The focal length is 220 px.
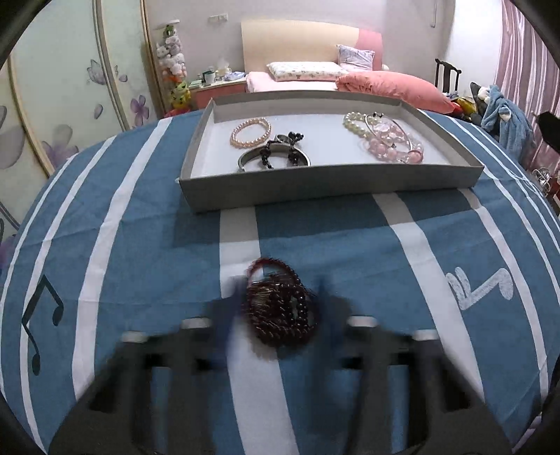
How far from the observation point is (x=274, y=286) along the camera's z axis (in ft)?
0.401

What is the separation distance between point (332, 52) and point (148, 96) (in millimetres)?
1783

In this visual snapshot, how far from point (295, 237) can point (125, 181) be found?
0.681 ft

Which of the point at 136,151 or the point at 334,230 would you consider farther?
the point at 136,151

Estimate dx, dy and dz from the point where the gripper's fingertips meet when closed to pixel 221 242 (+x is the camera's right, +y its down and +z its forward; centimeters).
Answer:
(-4.1, -2.4, 1.7)

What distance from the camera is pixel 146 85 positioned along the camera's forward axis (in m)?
1.311

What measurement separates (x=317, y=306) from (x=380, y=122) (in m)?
0.276

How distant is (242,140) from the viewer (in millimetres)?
235

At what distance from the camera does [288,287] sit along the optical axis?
0.400ft

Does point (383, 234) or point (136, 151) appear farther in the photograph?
point (136, 151)

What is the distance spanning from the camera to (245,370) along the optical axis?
9.5 centimetres

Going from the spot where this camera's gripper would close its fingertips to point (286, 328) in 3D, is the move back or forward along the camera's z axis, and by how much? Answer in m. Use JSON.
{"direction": "back", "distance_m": 0.023}

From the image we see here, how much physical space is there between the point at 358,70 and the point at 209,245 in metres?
2.232

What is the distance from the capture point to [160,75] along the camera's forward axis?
1404 millimetres

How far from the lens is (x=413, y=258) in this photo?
135mm

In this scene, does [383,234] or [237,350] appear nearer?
[237,350]

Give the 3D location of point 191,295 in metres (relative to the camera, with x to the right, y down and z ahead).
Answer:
(-0.055, 0.043, 0.122)

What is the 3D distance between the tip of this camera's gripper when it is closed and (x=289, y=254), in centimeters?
2.1

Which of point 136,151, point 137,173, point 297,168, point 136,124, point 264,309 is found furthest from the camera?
point 136,124

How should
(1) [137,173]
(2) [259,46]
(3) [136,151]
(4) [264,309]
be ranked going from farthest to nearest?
(2) [259,46] → (3) [136,151] → (1) [137,173] → (4) [264,309]

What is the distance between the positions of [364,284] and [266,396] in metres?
0.088

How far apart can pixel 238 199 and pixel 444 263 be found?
16.9 cm

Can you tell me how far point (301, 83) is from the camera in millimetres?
1389

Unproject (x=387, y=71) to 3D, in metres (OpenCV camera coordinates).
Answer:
(0.720, -1.029, 1.018)

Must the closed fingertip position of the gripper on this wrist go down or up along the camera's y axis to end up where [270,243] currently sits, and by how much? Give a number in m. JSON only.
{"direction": "up", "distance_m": 0.024}

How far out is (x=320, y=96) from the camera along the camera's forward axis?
0.928 ft

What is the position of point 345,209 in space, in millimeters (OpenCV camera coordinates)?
(53, -14, 165)
